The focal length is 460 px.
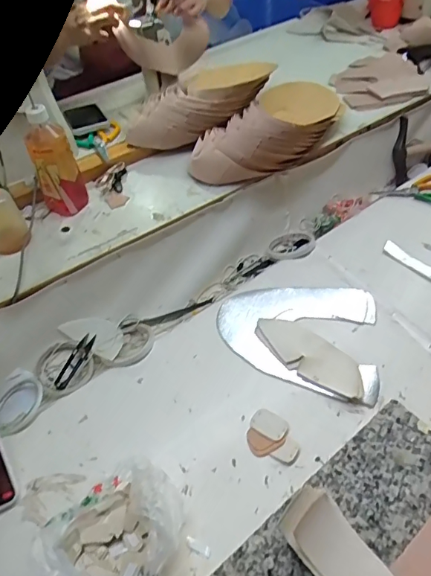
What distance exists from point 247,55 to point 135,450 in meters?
1.20

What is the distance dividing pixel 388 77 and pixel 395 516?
91.0 cm

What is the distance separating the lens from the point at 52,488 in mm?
606

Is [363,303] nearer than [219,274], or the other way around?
[363,303]

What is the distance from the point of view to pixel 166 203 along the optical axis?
812 millimetres

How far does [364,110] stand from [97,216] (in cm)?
60.8

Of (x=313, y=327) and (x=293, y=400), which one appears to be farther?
(x=313, y=327)

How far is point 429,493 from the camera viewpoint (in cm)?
55.8

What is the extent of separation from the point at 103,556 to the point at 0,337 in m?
0.35

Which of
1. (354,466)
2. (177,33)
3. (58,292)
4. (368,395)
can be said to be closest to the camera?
(354,466)

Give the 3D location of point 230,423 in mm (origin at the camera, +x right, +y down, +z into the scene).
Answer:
(22, 191, 653)

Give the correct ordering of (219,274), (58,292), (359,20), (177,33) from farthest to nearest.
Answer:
(359,20)
(177,33)
(219,274)
(58,292)

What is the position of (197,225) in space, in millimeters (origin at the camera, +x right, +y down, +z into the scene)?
(-33, -111, 820)

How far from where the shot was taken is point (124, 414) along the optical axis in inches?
26.17

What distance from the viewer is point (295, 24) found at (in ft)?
4.13

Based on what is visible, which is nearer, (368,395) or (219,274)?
(368,395)

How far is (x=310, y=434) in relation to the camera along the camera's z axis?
635 millimetres

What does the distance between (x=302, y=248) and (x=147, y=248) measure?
296 millimetres

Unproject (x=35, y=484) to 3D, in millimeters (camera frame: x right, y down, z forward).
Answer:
(-238, 258, 611)

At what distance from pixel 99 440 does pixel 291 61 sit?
1.18m

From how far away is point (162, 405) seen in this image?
2.220 ft

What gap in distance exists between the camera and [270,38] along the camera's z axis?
1.32m

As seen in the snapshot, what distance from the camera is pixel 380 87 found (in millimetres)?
1017
